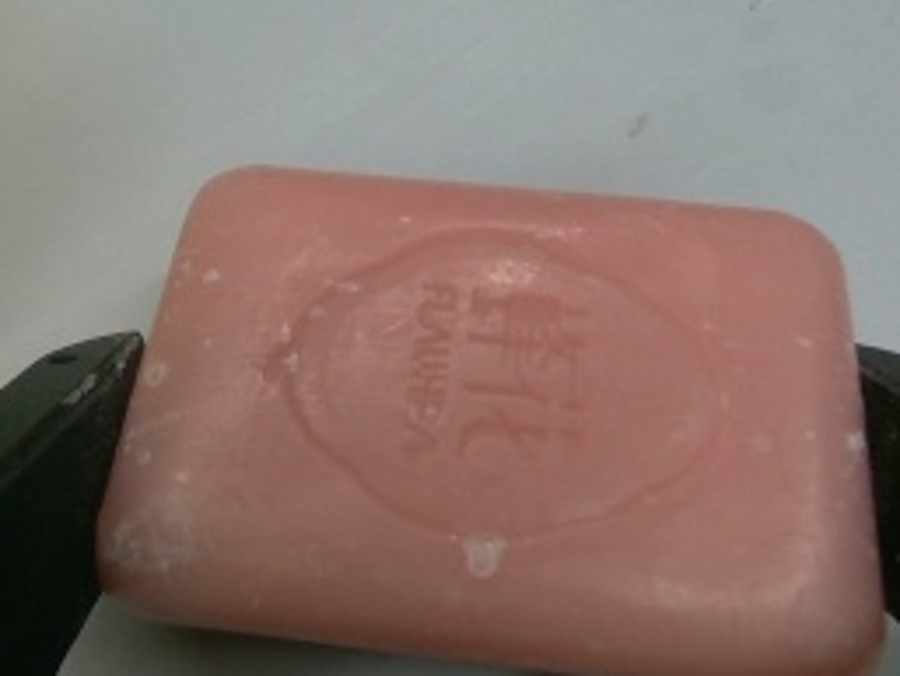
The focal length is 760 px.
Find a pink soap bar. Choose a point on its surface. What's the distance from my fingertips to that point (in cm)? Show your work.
Where the fingertips would meet: at (464, 380), depth ≈ 11.4 cm
Pink soap bar: at (495, 439), depth ≈ 6.7 cm
Forward = object depth - fingertip depth = 6.7 - 11.4 = -4.7 cm
Right of the fingertips ≈ -0.1 cm
Down from the fingertips ≈ 0.2 cm
Distance = √(forward² + right² + down²) = √((-4.7)² + (-0.1)² + 0.2²) = 4.7 cm
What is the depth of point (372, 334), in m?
0.07
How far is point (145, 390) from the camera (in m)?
0.07
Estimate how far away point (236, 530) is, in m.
0.07
